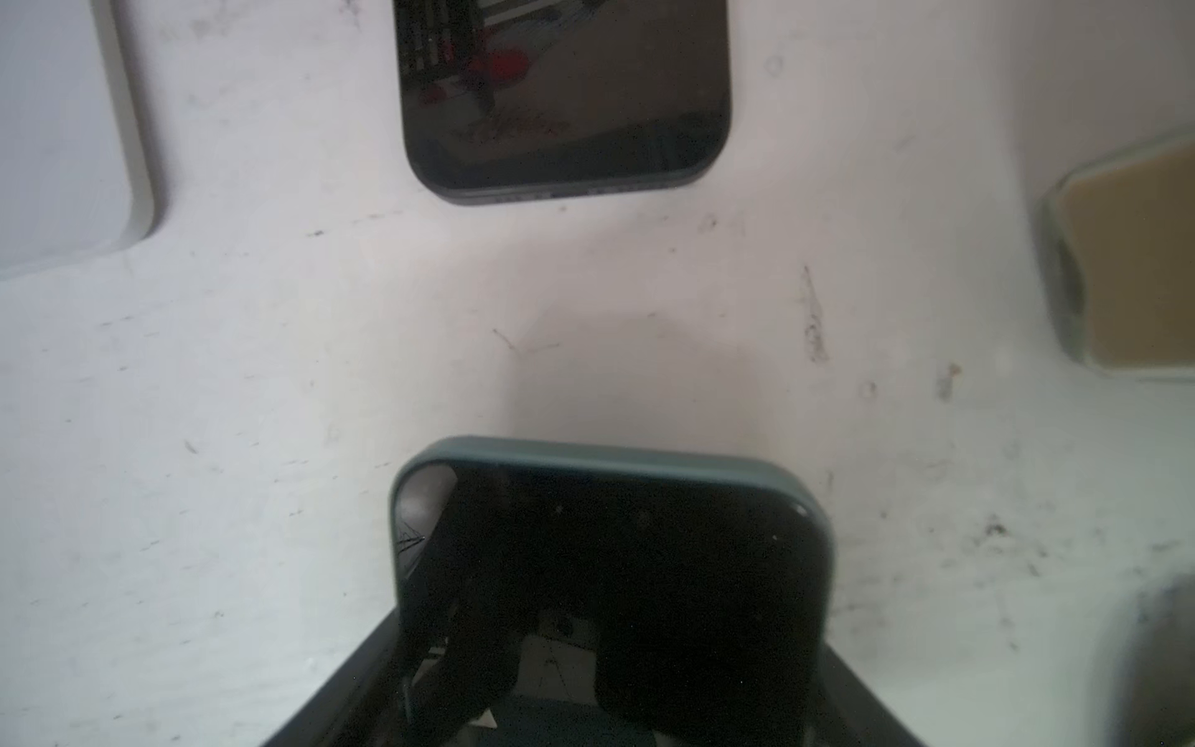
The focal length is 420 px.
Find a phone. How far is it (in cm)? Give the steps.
Position in the image: (562, 97)
Edges: (401, 101), (730, 101)
Apparent size = 730 − 401 = 329 px
Actual size ≈ 7.3 cm
Distance from the camera = focal length × actual size ÷ apparent size = 420 × 7.3 ÷ 329 = 9.3 cm
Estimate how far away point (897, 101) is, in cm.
9.4
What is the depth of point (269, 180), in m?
0.100
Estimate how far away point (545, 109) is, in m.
0.092
